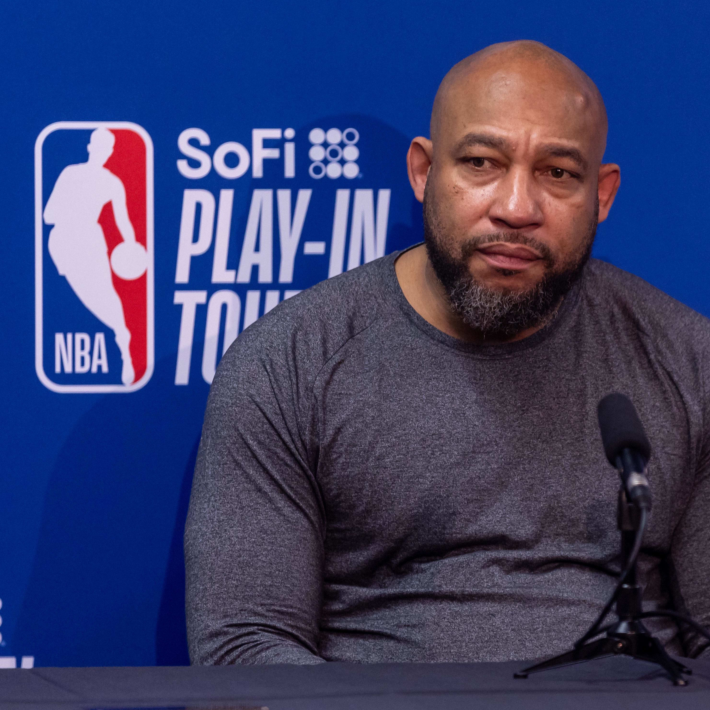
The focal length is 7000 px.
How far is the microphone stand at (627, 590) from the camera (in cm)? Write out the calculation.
Edge pixels: (640, 472), (521, 679)
True span parallel to the image plane ~ 18.6 cm
Span in the image = sqrt((640 - 521)**2 + (679 - 472)**2) = 239 px
Distance = focal length * true span / span in the image = 7000 * 18.6 / 239 = 544.8 cm
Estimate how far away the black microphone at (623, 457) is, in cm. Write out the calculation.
Edge pixels: (604, 396), (649, 510)
True span parallel to the image plane ~ 9.6 cm
Span in the image = sqrt((649 - 604)**2 + (510 - 396)**2) = 123 px
Distance = focal length * true span / span in the image = 7000 * 9.6 / 123 = 546.3 cm
